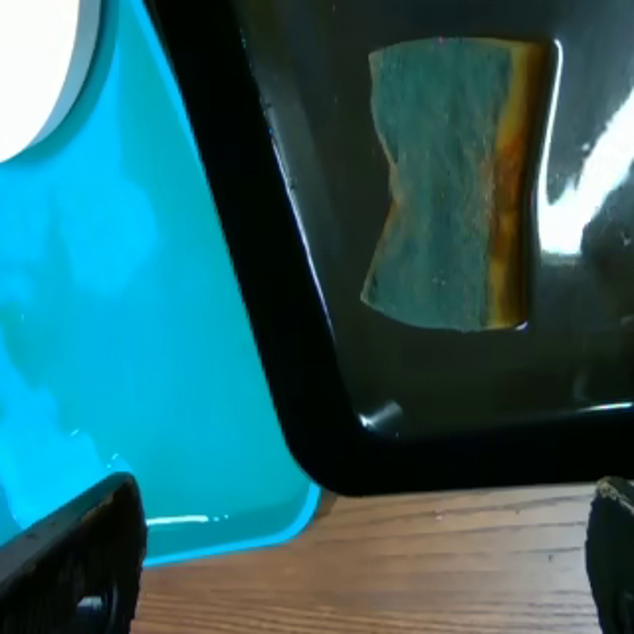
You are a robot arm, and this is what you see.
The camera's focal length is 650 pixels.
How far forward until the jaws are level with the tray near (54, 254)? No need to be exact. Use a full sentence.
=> The along-axis distance from the fingertips to the tray near (54, 254) works out to 26 centimetres.
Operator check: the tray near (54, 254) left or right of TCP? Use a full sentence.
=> In the photo, the tray near (54, 254) is found to the left of the gripper.
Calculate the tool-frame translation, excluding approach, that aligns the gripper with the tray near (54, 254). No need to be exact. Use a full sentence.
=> The sideways and vertical offset from the gripper's axis to the tray near (54, 254) is 17 centimetres to the left and 7 centimetres down.
